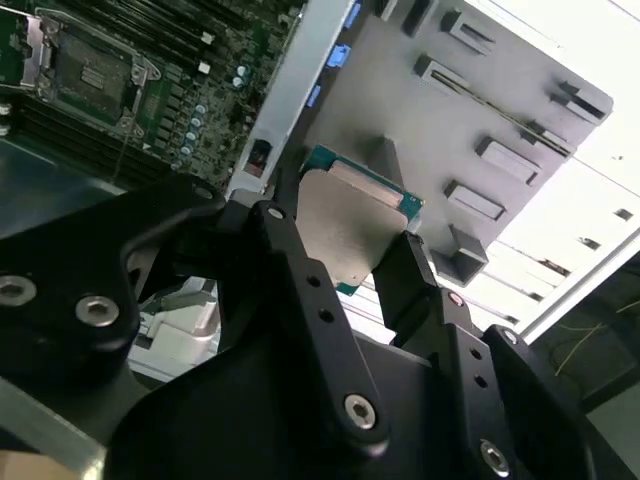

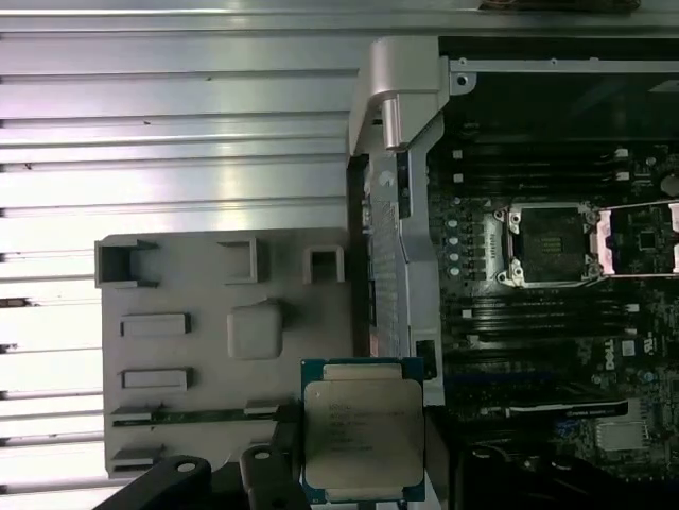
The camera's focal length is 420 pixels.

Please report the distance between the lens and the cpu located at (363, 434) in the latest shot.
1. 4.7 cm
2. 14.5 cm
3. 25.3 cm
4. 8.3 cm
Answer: 2.
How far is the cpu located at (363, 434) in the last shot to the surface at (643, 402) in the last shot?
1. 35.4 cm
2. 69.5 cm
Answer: 1.
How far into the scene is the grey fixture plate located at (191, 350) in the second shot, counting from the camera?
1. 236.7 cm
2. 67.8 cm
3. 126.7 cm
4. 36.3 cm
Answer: 4.
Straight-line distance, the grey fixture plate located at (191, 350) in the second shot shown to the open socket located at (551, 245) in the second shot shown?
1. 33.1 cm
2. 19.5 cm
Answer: 1.
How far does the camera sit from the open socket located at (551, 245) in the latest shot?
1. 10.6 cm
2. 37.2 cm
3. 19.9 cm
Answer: 2.
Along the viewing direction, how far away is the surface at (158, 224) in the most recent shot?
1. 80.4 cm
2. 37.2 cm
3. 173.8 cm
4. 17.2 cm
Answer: 2.
